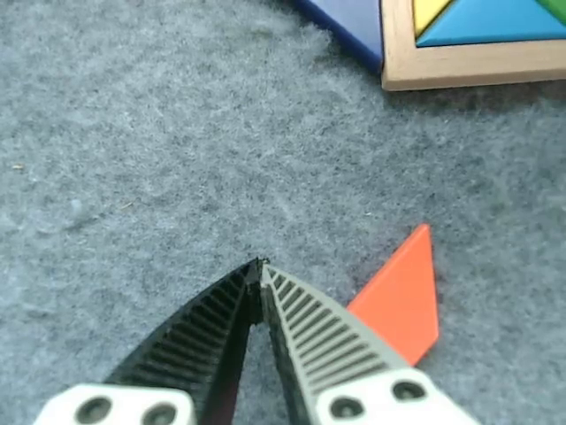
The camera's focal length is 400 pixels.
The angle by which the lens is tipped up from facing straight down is 5°.
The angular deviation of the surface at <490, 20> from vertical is 89°.
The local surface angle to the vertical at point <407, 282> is 89°.
